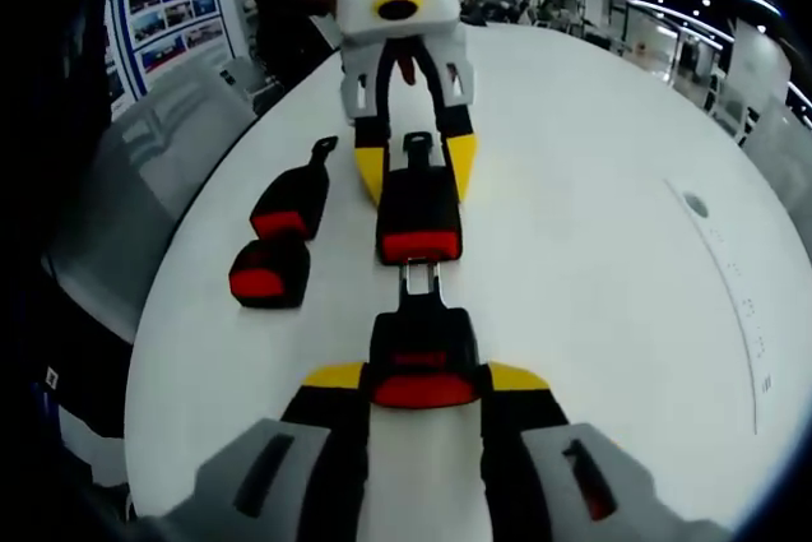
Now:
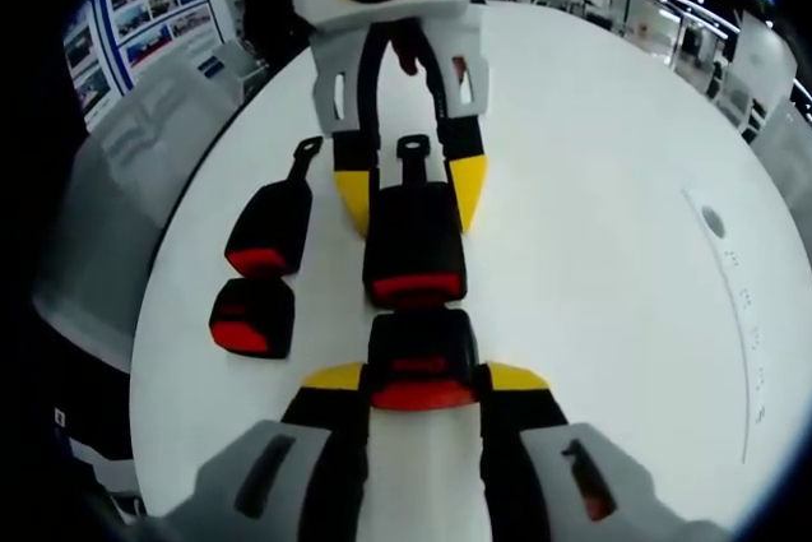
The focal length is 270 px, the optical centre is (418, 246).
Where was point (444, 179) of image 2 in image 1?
[443, 163]
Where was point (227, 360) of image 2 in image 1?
[239, 317]
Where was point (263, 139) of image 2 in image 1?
[281, 140]
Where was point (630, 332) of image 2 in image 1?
[618, 286]
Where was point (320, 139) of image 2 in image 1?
[335, 138]
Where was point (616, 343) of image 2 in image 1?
[605, 295]
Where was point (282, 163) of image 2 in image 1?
[300, 158]
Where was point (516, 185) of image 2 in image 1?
[507, 170]
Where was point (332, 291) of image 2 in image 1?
[344, 252]
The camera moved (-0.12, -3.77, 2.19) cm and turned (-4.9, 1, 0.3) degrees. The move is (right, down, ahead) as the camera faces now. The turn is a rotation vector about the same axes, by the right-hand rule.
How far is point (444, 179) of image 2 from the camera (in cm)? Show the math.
In image 1: (443, 163)
Lens distortion: small
Corrected for the turn = (443, 163) rotated by (4.9, -1, -0.3) degrees = (438, 137)
Shift in y = 137 − 179 = -42 px
Pixels from centre = 137 − 246 = -109 px
Depth = (focal length × move down − pixels from centre × move ahead) ÷ shift = (270 × (-3.77) − (-109) × 2.19) ÷ (-42) = (-1017.9 − (-238.71)) ÷ (-42) = -779.19 ÷ (-42) = 18.6 cm
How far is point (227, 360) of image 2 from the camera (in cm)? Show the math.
In image 1: (239, 317)
Lens distortion: too large to triangulate
Depth by eye ≈ 13.3 cm
